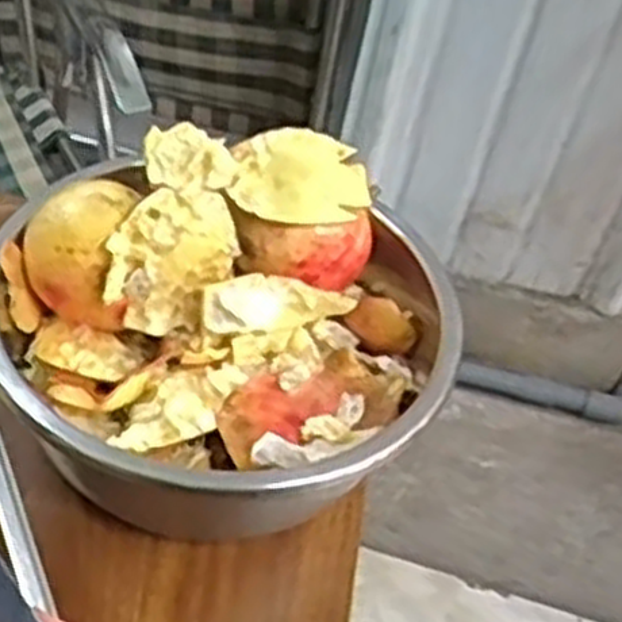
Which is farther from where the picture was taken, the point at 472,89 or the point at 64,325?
the point at 472,89

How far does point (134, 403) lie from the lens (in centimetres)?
59.4

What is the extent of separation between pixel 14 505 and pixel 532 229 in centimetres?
87.1

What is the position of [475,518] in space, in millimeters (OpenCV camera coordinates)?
(185, 238, 1216)

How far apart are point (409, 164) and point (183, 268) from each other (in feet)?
2.212

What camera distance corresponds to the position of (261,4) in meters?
1.311

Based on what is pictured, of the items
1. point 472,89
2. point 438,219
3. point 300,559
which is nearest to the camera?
point 300,559

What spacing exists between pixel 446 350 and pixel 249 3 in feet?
2.698

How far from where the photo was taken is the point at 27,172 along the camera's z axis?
3.576ft

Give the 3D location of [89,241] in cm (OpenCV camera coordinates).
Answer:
(-12.3, -3.9, 57.9)

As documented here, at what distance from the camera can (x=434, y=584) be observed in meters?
1.142

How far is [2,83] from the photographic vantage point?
1242mm

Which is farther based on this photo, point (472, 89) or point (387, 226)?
point (472, 89)

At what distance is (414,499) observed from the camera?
3.986 ft

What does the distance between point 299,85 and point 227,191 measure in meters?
0.785

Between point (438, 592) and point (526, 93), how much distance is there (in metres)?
0.532

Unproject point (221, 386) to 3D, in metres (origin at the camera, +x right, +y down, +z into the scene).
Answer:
(-0.050, 0.042, 0.575)

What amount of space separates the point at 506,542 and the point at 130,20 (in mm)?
785

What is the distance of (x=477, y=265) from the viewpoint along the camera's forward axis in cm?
130.1

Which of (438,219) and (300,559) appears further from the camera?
(438,219)

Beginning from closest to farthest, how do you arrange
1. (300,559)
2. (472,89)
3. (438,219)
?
(300,559) → (472,89) → (438,219)

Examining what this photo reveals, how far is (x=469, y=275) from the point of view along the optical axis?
1.309 meters

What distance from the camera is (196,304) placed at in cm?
61.0
